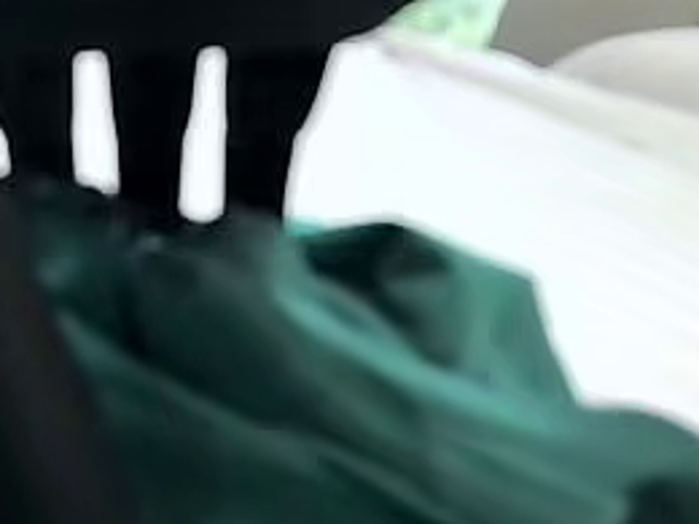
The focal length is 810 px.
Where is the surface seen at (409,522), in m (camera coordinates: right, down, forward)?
(0.008, 0.037, 0.120)

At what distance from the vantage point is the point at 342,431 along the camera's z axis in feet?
0.383

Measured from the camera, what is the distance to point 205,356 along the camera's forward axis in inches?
4.42

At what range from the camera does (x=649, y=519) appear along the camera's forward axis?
0.137 m

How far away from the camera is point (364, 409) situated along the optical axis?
4.64 inches

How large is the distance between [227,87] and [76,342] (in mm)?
45

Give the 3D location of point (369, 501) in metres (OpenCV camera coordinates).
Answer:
(0.002, 0.034, 0.118)

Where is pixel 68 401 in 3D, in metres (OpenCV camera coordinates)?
(-0.026, 0.013, 0.071)

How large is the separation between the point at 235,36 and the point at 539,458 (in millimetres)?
84

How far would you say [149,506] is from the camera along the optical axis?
10.4 cm

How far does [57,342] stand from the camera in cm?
7.0

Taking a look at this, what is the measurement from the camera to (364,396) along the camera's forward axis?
0.387ft

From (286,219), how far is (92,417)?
0.262ft

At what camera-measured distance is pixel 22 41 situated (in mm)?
61

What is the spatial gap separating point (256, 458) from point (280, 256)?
2.9 centimetres

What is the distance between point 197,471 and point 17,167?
0.063 meters

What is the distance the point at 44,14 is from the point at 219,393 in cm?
6.6

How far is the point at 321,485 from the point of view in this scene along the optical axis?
11.5 cm
